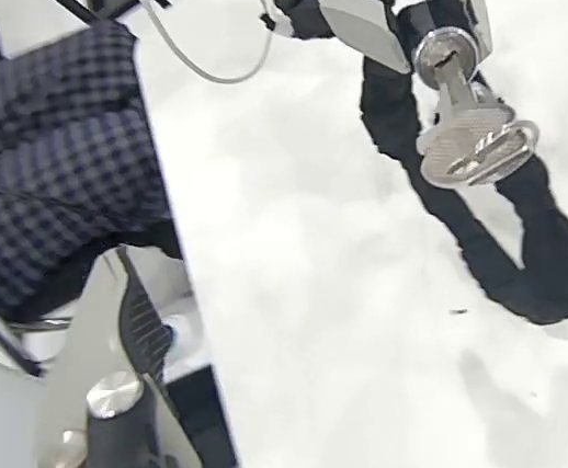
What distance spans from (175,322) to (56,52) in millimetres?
432

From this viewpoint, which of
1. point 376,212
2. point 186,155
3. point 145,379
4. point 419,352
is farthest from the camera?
point 186,155

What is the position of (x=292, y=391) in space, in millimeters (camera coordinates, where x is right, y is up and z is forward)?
(4, -127, 434)

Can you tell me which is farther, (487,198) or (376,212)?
(376,212)

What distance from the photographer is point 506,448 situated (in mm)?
336

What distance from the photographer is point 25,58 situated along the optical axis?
86.0 centimetres

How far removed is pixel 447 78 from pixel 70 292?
0.78 m

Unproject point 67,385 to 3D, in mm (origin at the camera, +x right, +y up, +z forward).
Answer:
(-37, -26, 100)

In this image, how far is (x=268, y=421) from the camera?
1.434 feet

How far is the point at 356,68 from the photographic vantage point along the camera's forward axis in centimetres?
49.5

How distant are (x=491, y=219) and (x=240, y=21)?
366mm

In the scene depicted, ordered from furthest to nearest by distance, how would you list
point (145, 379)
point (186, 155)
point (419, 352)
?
1. point (186, 155)
2. point (419, 352)
3. point (145, 379)

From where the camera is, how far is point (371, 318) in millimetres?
415

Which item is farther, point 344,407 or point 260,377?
point 260,377

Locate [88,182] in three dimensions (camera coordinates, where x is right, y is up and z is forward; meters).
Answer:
(-0.250, 0.067, 0.747)

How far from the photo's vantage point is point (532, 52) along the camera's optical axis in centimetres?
40.4

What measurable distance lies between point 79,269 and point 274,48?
0.45 metres

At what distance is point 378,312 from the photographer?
16.29 inches

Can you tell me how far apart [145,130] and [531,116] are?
0.52 metres

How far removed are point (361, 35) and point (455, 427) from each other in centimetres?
29.1

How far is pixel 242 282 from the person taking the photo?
487 millimetres

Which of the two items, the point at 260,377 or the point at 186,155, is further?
the point at 186,155

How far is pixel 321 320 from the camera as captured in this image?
0.44 meters
